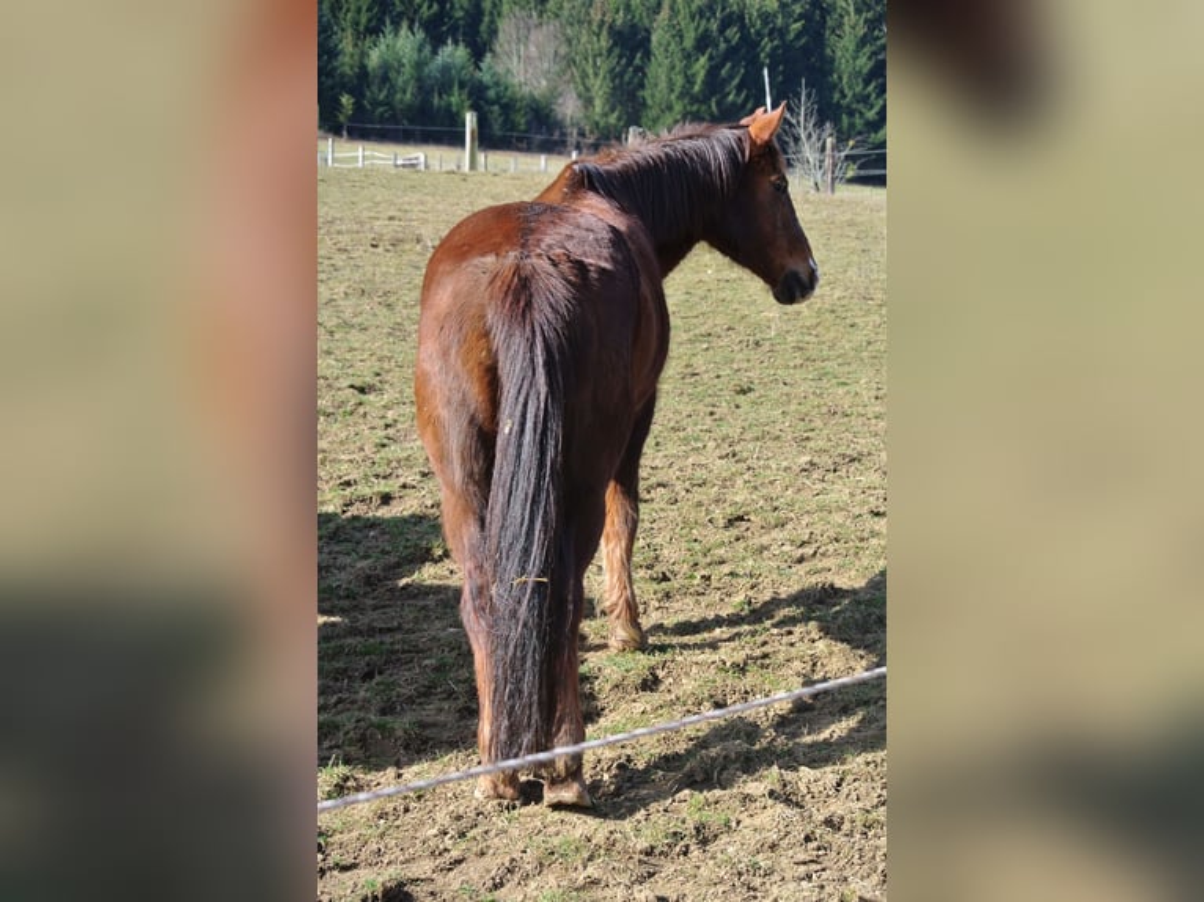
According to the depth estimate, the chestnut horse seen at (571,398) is 14.6 ft from the camera.
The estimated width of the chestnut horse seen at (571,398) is 2.1 ft.
